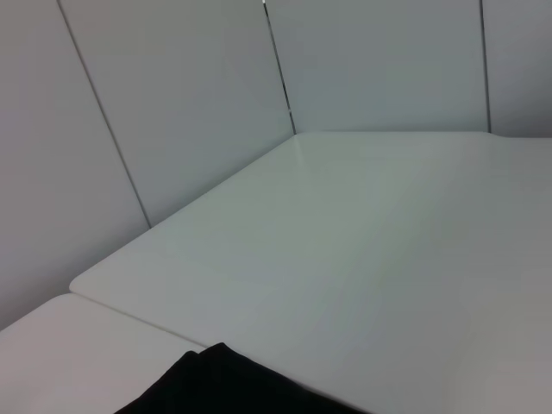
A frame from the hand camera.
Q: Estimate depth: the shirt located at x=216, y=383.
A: roughly 491mm
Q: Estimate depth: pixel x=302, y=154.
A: roughly 1006mm
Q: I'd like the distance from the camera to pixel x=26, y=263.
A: roughly 765mm
